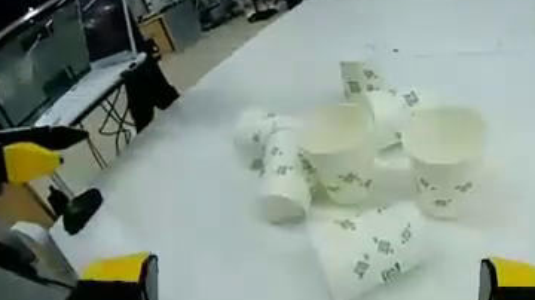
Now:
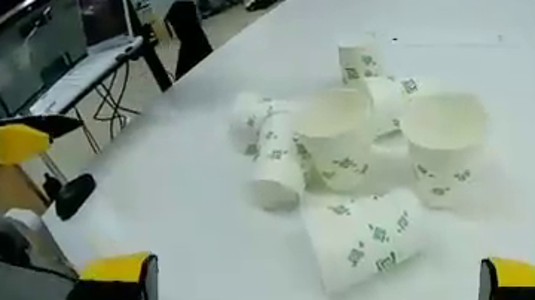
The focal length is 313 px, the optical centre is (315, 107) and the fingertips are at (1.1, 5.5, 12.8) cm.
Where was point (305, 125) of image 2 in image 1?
[309, 141]
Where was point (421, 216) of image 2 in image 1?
[424, 227]
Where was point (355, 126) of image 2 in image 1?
[358, 142]
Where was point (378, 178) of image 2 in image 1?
[381, 192]
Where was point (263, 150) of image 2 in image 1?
[269, 166]
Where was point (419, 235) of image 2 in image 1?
[423, 246]
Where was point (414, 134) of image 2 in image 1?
[416, 149]
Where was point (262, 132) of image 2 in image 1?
[267, 148]
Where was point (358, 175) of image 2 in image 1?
[363, 189]
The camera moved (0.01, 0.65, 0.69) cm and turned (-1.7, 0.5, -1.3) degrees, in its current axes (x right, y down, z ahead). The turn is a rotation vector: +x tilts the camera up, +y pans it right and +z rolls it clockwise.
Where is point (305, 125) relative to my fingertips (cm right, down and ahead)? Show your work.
In image 1: (309, 141)
Lens distortion: small
Corrected for the turn = (309, 141) rotated by (1.7, -0.5, 1.3) degrees = (306, 131)
Parallax in y = 131 − 125 = 6 px, too small to triangulate
Depth by eye ≈ 27.3 cm
Right of the camera = (x − centre x) × depth ÷ focal length = (305 − 315) × 27.3 ÷ 313 = -0.9 cm
Down from the camera = (y − centre y) × depth ÷ focal length = (125 − 107) × 27.3 ÷ 313 = 1.6 cm
Offset = (right, down, depth) − fingertips = (-0.9, 1.6, 27.3) − (1.1, 5.5, 12.8) = (-2.0, -3.9, 14.5) cm
Would the fingertips close on that exact spot? no
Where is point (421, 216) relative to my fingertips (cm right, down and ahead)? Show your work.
In image 1: (424, 227)
Lens distortion: too large to triangulate
Depth by eye ≈ 21.0 cm
Right of the camera ≈ 7.7 cm
Down from the camera ≈ 8.0 cm
Offset = (right, down, depth) − fingertips = (7.7, 8.0, 21.0) − (1.1, 5.5, 12.8) = (6.6, 2.5, 8.2) cm
Would the fingertips close on that exact spot? no
